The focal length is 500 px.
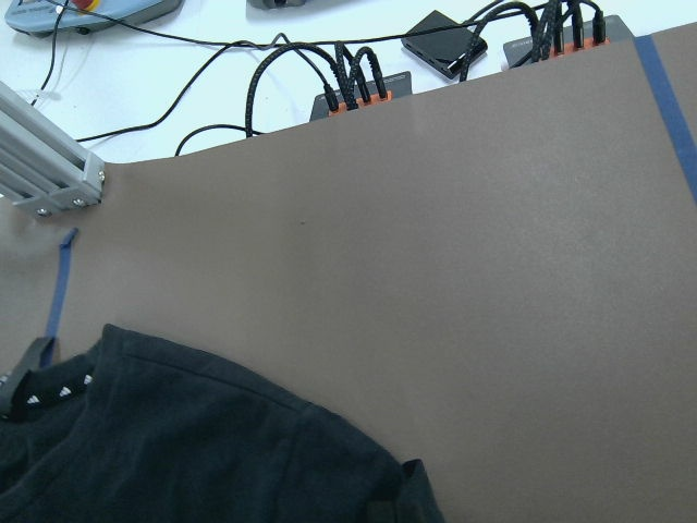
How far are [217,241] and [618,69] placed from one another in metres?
0.266

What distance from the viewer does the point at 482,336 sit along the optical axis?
0.255m

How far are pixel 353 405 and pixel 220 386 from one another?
7.6cm

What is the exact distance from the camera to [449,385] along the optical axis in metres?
0.251

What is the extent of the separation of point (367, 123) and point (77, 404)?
0.255 metres

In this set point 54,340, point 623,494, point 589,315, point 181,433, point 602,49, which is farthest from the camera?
point 54,340

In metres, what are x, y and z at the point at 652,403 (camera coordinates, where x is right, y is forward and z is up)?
(0.133, 0.221, -0.063)

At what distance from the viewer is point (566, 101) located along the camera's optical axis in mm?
295

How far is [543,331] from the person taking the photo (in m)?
0.247

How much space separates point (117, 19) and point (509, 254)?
613mm

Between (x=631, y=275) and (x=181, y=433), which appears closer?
(x=631, y=275)

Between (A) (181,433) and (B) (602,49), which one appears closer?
(A) (181,433)

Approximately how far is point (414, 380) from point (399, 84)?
28.8 cm

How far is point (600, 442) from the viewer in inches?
8.70

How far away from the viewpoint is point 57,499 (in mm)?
286

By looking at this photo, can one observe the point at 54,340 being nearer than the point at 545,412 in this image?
No

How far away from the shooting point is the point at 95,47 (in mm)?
667

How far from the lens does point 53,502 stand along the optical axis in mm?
286

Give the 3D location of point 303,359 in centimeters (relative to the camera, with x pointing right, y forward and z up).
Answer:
(-2.6, 28.1, -5.5)

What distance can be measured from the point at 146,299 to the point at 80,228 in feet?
0.305

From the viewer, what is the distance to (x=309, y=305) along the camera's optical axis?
0.293 meters

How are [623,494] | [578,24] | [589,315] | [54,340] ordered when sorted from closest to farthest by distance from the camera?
[623,494] → [589,315] → [54,340] → [578,24]

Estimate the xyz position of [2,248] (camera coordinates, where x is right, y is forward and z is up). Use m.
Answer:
(-0.271, 0.392, 0.009)
